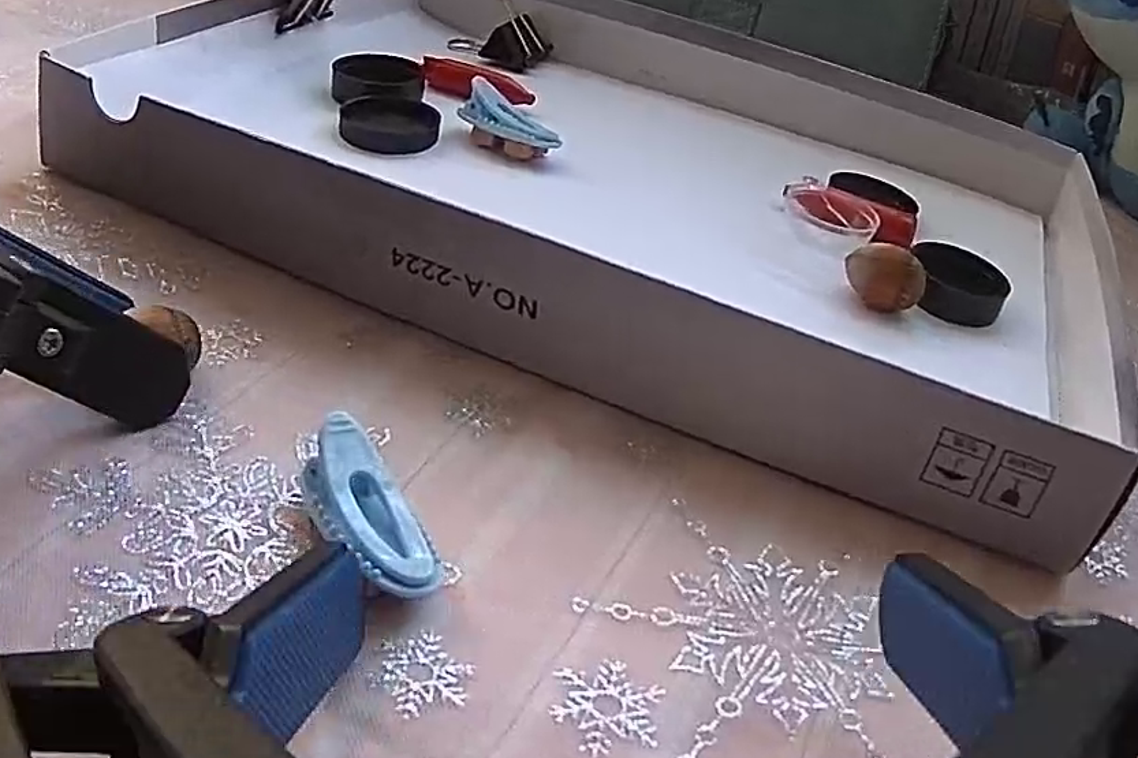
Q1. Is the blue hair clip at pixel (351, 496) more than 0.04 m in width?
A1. no

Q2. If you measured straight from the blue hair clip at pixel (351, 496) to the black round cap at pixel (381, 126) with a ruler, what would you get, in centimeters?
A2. ~18 cm

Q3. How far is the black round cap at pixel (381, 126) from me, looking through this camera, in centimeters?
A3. 32 cm from the camera.

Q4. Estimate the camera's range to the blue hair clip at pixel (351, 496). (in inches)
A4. Somewhere near 7 in.

